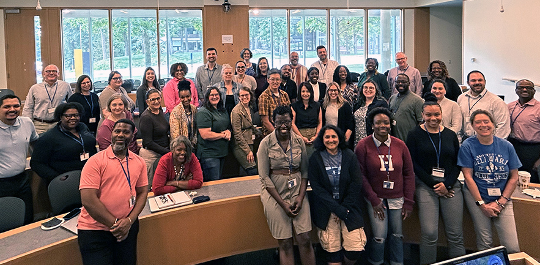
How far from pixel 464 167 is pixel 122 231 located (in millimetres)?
2459

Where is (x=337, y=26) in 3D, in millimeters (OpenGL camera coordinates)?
(1900, 2967, -11020)

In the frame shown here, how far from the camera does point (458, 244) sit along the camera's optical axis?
3.07 metres

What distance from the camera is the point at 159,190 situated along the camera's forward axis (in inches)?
122

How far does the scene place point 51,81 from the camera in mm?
5021

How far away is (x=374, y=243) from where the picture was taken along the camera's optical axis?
306 cm

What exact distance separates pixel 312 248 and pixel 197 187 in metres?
1.05

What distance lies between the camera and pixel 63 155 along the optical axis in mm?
3248

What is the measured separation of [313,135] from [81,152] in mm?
2356

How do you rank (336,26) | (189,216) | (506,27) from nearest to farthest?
(189,216)
(506,27)
(336,26)

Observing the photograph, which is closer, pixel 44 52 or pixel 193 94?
pixel 193 94

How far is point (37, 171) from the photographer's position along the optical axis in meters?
3.16

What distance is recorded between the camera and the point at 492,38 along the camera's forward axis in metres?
8.65

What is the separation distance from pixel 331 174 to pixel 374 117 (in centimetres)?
58

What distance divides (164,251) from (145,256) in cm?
14

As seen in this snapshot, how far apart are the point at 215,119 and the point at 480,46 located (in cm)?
775

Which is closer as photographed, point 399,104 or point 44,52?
point 399,104

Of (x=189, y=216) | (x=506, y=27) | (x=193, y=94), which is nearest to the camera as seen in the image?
(x=189, y=216)

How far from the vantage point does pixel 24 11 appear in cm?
918

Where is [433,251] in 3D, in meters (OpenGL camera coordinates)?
(1.28, -0.93, -3.10)

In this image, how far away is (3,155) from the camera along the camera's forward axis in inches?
123

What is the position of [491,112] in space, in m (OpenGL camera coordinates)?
(2.24, 0.20, -4.00)

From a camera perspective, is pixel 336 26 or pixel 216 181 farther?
pixel 336 26
